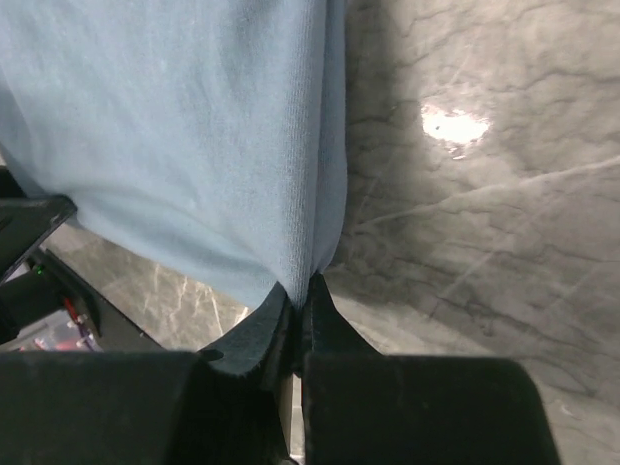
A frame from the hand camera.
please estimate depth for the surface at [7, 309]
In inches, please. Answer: 18.0 inches
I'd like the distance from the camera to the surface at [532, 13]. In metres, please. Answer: 0.084 metres
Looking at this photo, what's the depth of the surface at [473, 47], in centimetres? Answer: 9.4 centimetres
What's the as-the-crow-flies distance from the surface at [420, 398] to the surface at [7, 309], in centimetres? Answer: 56.3 centimetres
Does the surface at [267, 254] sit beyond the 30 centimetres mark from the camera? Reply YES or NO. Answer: NO
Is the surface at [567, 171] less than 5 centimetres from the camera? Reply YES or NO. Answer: NO
